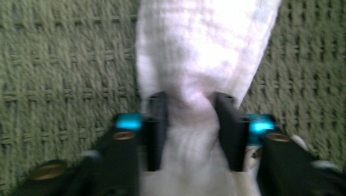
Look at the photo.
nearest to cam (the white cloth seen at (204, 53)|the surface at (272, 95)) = white cloth seen at (204, 53)
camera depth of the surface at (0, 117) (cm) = 10.0
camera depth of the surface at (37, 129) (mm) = 103
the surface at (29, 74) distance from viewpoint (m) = 0.100
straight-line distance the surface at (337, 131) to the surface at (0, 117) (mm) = 220
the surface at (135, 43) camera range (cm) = 10.1
